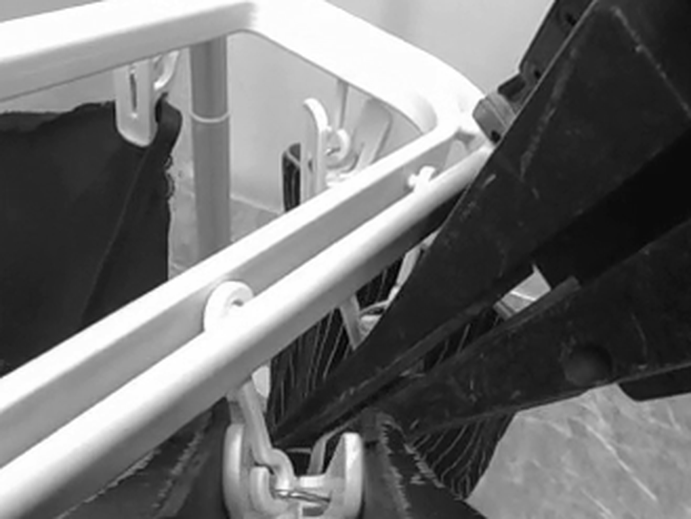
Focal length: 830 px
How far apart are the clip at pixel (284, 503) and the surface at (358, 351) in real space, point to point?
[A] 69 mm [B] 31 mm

[B]

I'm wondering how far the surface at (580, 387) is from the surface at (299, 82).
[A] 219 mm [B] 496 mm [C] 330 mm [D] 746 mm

[D]

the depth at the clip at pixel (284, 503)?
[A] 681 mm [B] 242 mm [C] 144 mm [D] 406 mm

[C]

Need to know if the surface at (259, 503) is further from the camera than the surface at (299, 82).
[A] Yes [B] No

[B]

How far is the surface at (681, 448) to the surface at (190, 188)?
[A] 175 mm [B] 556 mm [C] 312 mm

[B]

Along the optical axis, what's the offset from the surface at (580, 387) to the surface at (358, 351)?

22 mm

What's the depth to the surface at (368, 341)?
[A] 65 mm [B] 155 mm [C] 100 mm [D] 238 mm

[B]

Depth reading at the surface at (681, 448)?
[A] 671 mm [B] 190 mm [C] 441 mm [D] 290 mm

[A]

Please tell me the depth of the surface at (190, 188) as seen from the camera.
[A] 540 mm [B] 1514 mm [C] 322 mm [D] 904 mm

[D]

